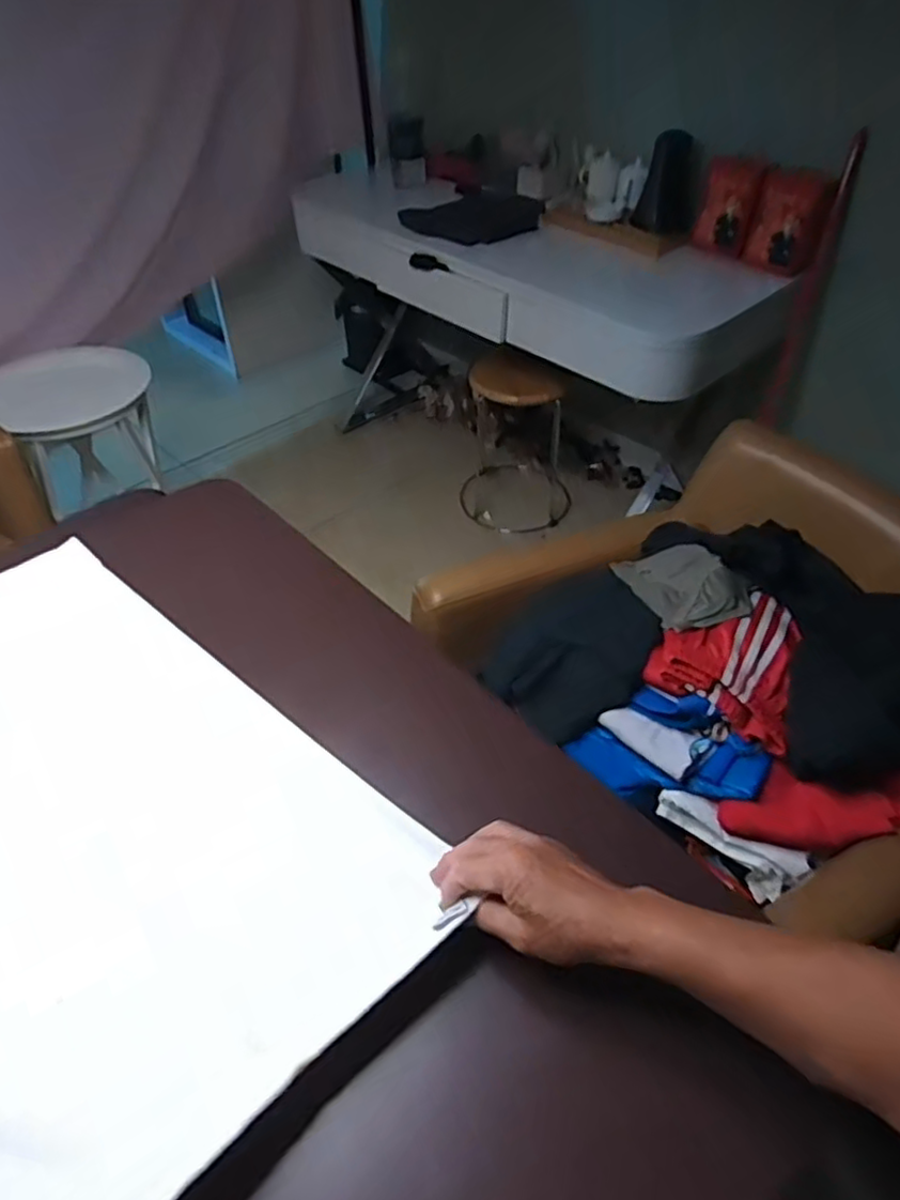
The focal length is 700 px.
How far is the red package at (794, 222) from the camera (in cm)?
160.9
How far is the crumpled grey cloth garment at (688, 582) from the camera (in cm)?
97.5
